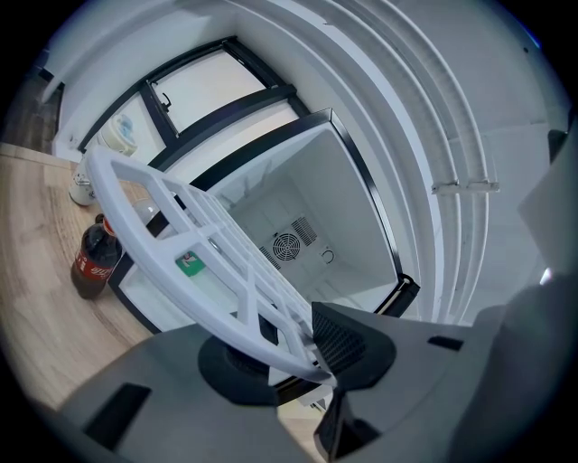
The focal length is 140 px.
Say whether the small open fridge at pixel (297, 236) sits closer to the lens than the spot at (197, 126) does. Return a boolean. true
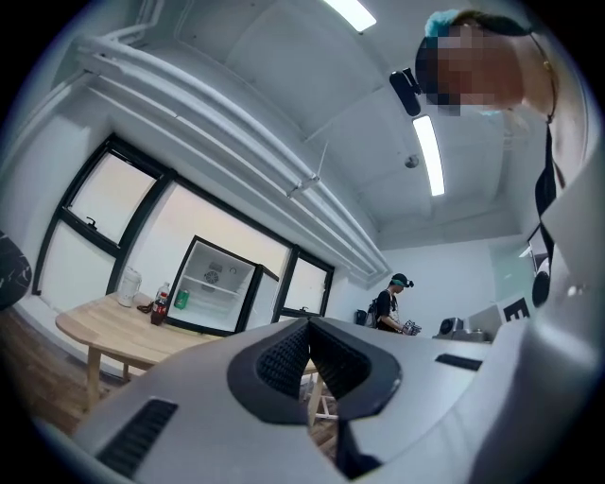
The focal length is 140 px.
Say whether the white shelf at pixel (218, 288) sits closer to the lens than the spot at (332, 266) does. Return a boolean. true
